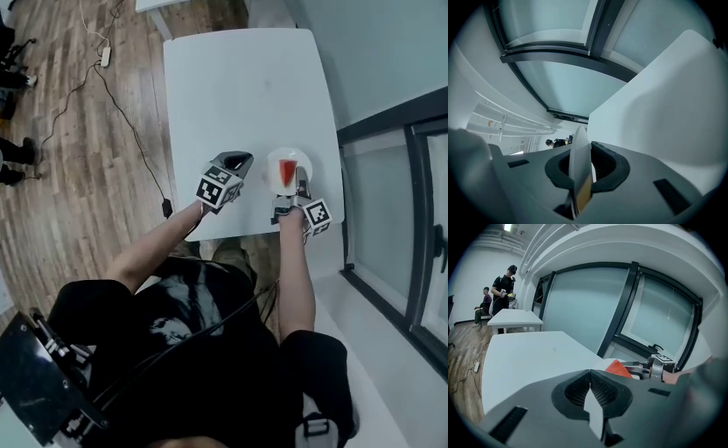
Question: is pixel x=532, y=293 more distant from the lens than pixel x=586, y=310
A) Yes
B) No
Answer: A

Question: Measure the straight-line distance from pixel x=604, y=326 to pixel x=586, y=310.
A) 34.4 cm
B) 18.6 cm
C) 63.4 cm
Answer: A

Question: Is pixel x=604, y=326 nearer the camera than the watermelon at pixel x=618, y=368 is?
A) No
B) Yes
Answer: A

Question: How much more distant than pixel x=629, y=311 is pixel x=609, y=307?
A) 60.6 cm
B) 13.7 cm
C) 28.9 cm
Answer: B

